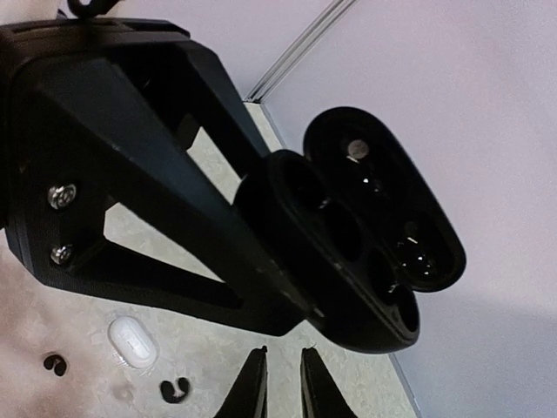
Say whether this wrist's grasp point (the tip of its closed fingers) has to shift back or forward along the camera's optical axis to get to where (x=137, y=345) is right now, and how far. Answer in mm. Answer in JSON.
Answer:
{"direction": "forward", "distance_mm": 197}

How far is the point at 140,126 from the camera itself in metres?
0.050

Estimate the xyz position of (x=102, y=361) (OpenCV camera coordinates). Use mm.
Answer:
(-207, 180, 271)

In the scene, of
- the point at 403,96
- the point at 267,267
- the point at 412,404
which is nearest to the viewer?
the point at 267,267

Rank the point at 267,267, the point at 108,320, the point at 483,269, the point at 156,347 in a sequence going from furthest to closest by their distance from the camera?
the point at 483,269 > the point at 156,347 > the point at 108,320 > the point at 267,267

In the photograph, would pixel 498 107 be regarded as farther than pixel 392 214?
Yes

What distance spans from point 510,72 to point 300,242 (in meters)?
0.568

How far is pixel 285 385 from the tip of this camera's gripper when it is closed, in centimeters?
38.3

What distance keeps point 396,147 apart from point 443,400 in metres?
0.758

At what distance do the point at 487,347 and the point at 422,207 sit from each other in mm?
625

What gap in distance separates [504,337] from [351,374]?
32.7 centimetres

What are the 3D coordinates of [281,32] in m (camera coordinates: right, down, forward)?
(0.004, -0.399, 0.597)

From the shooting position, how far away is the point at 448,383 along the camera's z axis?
52.6cm

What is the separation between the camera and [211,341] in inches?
14.69

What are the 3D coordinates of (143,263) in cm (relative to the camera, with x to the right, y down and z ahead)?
(-3.6, 1.5, 7.1)

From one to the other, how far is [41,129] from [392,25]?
2.139 feet

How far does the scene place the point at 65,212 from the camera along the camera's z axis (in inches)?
2.15

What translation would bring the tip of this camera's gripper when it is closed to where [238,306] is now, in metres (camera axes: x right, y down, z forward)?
(-0.011, -0.029, -0.025)

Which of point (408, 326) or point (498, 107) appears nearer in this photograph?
point (408, 326)

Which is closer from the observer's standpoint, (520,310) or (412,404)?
(520,310)

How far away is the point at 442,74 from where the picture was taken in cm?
46.4

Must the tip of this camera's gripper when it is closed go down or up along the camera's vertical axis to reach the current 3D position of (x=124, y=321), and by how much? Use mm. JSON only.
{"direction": "down", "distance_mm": 80}

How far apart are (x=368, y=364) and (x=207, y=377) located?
352 mm

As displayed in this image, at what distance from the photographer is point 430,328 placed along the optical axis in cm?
55.1

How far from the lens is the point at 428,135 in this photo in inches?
20.01

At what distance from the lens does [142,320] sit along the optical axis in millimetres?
330

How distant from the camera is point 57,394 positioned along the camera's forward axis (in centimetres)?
21.6
